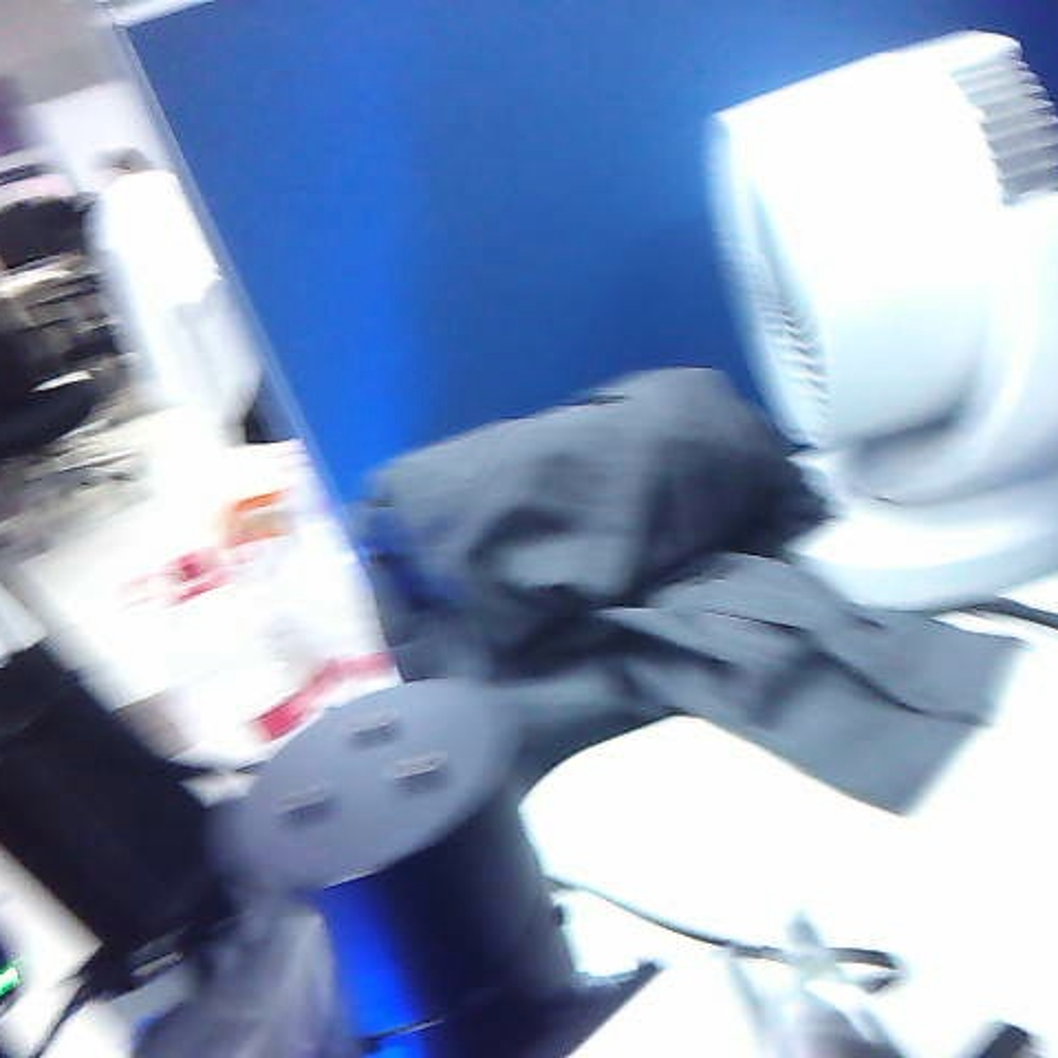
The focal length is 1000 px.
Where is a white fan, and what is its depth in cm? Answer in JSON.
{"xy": [929, 281], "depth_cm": 47.2}
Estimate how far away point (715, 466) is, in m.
0.532
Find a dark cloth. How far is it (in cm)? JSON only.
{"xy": [576, 556], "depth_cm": 49.9}
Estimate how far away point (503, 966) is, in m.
0.203
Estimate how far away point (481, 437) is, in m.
0.507
